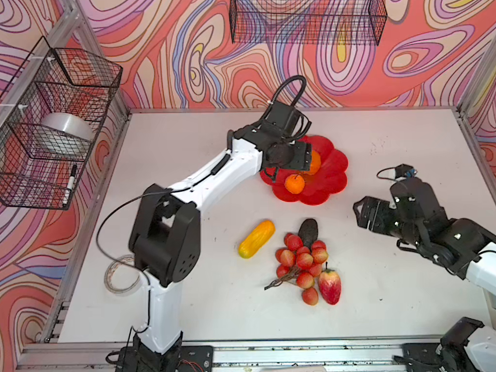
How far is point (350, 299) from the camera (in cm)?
83.7
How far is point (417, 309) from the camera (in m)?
0.829
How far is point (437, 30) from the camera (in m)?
1.061
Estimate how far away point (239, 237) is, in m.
0.929
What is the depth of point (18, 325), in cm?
75.8
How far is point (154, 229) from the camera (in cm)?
53.2
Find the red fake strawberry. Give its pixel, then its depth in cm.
(329, 282), 82.0 cm
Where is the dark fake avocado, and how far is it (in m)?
(308, 231), 0.906 m
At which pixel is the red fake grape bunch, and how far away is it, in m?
(298, 263), 0.811 m
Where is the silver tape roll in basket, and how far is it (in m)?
(60, 134), 0.714 m
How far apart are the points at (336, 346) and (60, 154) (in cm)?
72.7
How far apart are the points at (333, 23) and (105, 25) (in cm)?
65.9
